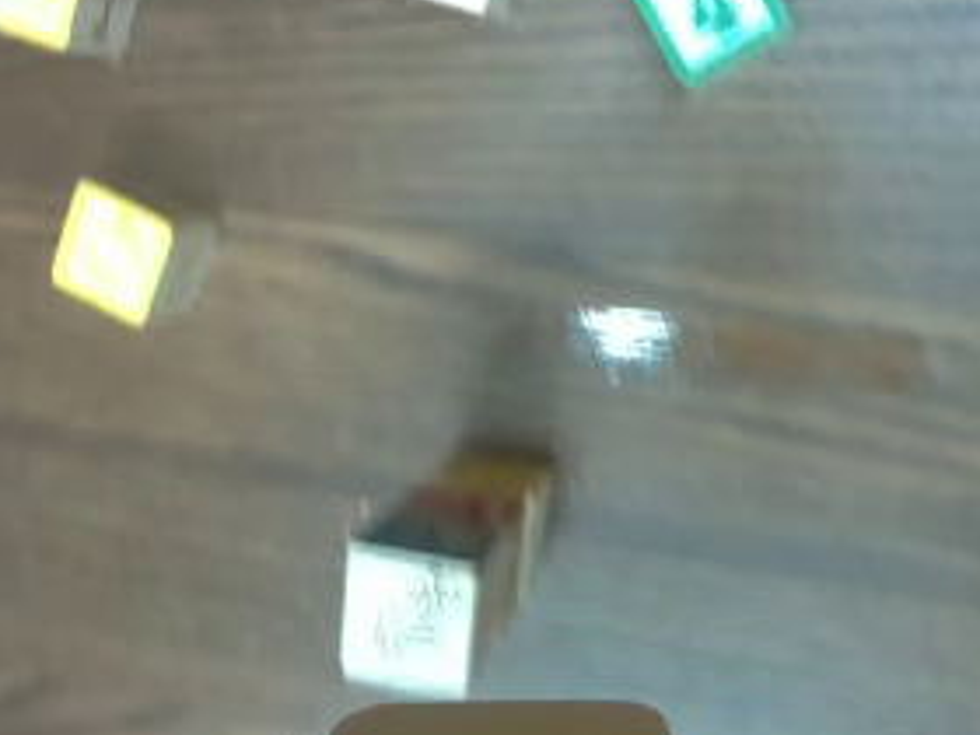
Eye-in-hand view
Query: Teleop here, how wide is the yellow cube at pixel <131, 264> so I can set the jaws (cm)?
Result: ~3.8 cm
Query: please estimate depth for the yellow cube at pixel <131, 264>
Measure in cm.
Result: ~31.0 cm
